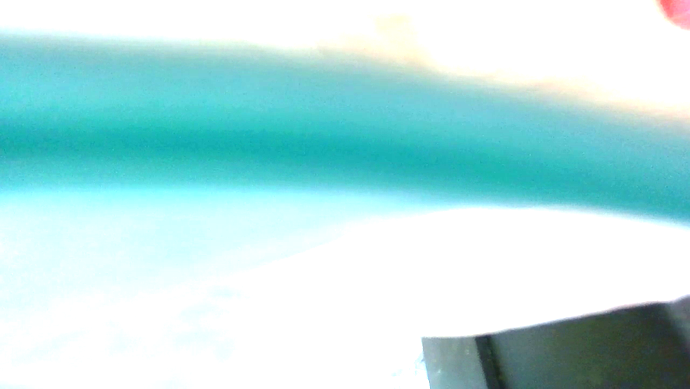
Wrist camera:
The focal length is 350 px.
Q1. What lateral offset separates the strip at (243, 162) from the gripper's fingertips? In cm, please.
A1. left 6 cm

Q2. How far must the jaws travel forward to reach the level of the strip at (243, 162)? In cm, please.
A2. 6 cm

